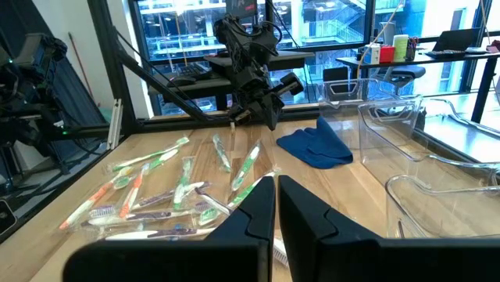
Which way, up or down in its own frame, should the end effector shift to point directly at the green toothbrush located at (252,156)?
Down.

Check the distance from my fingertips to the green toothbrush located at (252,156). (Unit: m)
Roughly 0.43 m.

